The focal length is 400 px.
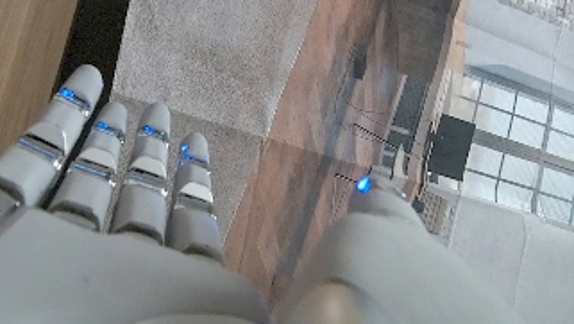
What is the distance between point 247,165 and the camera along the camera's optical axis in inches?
19.14

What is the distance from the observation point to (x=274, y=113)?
19.55 inches

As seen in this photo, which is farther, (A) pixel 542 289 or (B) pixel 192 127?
(A) pixel 542 289

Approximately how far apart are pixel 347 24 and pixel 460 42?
0.551 feet

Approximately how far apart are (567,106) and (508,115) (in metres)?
0.101

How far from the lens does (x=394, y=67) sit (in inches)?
21.87

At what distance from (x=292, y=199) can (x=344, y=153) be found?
3.50 inches

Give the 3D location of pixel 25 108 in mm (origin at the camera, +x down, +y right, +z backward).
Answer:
(-49, -259, -350)

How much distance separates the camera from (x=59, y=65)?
0.426 m

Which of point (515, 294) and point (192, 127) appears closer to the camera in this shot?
point (192, 127)

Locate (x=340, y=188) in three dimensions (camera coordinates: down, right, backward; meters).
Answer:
(0.030, 0.063, -0.533)

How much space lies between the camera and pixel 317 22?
1.687ft

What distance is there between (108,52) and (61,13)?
70 millimetres

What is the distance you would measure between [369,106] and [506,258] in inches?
11.13

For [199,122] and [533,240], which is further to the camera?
[533,240]

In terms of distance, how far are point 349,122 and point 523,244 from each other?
305 millimetres

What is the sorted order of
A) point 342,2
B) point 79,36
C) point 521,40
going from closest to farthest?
point 79,36 → point 342,2 → point 521,40

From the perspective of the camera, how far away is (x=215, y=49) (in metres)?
0.467

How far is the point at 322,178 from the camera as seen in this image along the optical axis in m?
0.523

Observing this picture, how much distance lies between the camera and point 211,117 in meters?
0.467

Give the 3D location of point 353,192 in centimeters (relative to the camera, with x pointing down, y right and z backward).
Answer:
(3.5, 8.0, -54.0)

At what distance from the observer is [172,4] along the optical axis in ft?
1.464

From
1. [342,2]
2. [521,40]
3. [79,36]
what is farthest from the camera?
[521,40]
